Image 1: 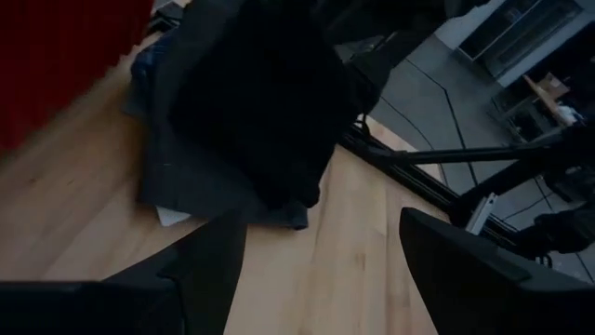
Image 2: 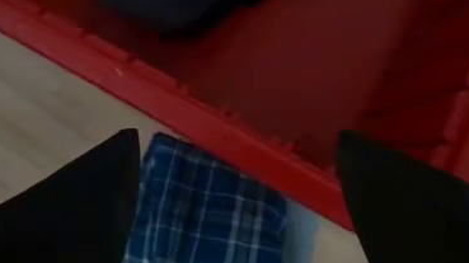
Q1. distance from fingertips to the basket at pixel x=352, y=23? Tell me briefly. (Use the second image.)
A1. 37.2 cm from the fingertips.

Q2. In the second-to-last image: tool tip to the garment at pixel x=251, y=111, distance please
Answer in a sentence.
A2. It measures 25.2 cm.

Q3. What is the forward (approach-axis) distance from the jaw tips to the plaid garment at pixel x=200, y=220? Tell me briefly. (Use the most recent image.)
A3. About 19.1 cm along the axis.

